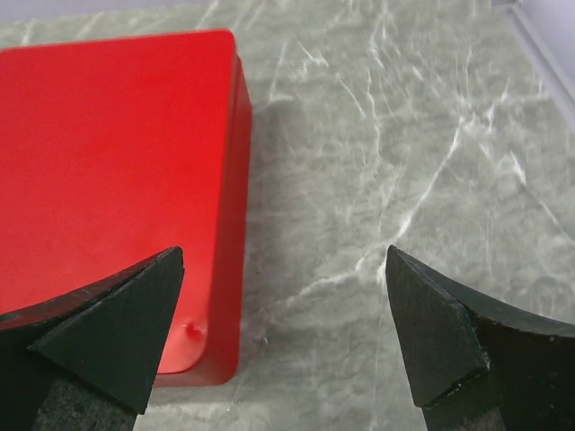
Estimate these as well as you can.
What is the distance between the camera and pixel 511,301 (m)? 0.224 meters
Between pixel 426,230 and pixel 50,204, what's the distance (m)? 0.243 meters
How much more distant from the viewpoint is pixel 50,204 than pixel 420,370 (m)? 0.095 meters
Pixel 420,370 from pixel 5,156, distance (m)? 0.266 meters
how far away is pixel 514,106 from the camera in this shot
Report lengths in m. 0.315 meters
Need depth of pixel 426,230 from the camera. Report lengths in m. 0.255 meters
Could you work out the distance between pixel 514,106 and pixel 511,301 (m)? 0.188 meters
